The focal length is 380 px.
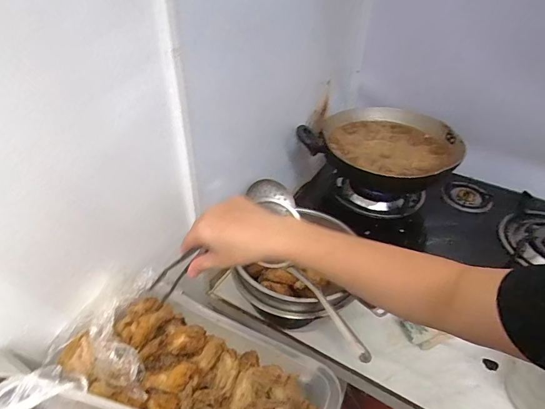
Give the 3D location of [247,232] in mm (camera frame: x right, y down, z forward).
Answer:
(-26, 30, 404)

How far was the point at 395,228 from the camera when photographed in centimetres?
84.0

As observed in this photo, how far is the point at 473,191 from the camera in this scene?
0.881m

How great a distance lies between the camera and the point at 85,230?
21.54 inches

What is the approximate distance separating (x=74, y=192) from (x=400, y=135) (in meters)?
0.702

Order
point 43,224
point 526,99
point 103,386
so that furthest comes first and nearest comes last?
point 526,99
point 43,224
point 103,386

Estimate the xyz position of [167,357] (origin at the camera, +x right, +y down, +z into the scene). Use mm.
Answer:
(-139, 203, 505)

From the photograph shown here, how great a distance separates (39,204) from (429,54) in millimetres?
824

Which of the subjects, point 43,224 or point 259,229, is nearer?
point 259,229

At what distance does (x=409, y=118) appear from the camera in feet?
3.061

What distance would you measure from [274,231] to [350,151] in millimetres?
494

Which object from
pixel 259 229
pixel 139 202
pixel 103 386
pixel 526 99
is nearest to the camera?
pixel 259 229

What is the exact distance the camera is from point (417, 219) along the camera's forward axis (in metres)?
0.852

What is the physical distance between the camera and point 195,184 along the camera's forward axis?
24.32 inches

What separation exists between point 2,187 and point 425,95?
98.1 cm

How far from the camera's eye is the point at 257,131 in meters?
0.961

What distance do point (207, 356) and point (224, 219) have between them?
0.696 ft

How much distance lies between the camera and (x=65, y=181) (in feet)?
1.708

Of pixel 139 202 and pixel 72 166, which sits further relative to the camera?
pixel 139 202

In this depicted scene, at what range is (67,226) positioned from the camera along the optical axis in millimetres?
535

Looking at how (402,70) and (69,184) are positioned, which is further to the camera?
(402,70)

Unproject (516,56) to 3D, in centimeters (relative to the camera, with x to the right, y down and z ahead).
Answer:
(52.1, -31.6, 81.0)

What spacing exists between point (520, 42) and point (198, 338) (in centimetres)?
81.9
